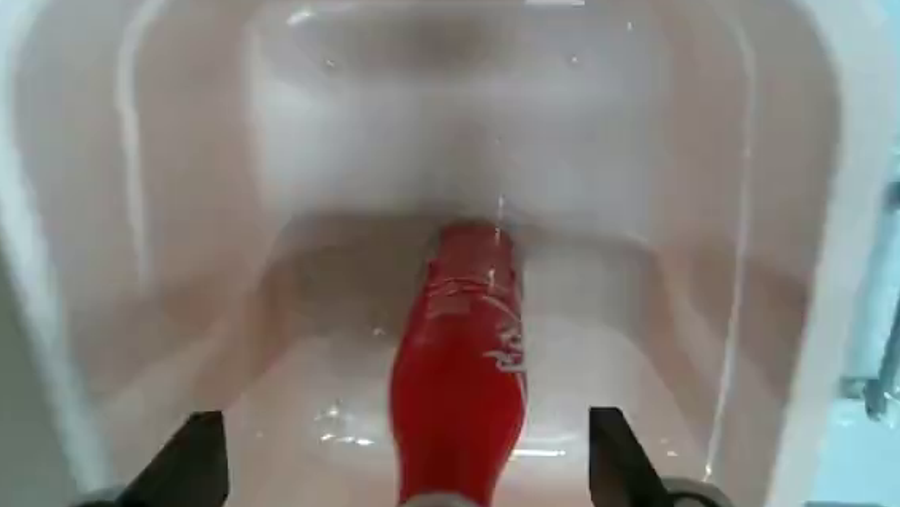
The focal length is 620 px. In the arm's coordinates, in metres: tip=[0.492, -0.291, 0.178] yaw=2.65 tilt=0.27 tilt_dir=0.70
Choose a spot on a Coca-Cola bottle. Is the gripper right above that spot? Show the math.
Coca-Cola bottle: pixel (457, 362)
Where the gripper would land: (463, 192)
Gap right in the image ≈ 0.007 m
Gap up in the image ≈ -0.025 m
Image right, in the arm's axes = (cos(yaw), sin(yaw)) = (cos(2.65), sin(2.65)) = (-0.882, 0.472)
Image up, in the arm's axes = (-sin(yaw), cos(yaw)) = (-0.472, -0.882)
Move = gap right × image right + gap up × image up = 0.007 × (-0.882, 0.472) + (-0.025) × (-0.472, -0.882) = (0.006, 0.025) m
New position = tip + move = (0.492, -0.291) + (0.006, 0.025) = (0.498, -0.266) m
Distance to move = √(0.006² + 0.025²) = 0.026 m
Lined up (within 0.02 m)? 0.026 ≥ 0.02, so no
